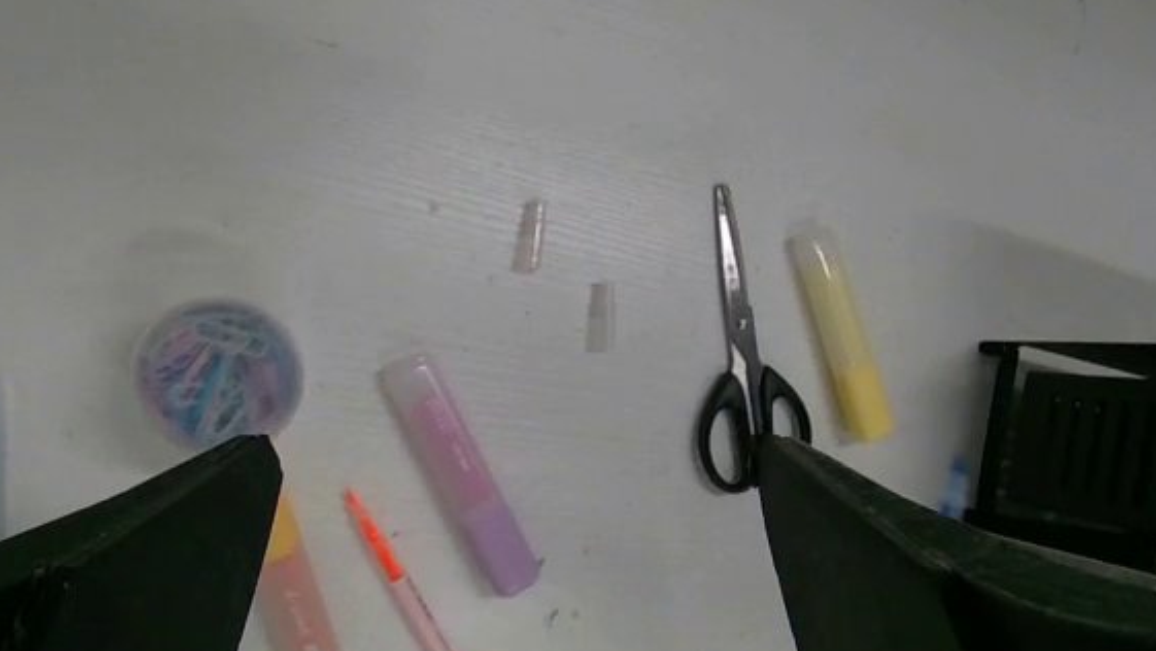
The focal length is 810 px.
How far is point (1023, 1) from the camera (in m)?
0.478
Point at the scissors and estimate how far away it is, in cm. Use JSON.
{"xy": [751, 388], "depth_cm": 41.4}
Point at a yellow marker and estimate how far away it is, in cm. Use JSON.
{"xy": [864, 404], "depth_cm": 42.7}
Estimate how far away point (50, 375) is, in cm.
31.1
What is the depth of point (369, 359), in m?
0.353
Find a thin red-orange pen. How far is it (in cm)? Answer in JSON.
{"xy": [411, 604], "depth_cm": 36.0}
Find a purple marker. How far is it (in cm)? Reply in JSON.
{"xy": [444, 443], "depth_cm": 35.5}
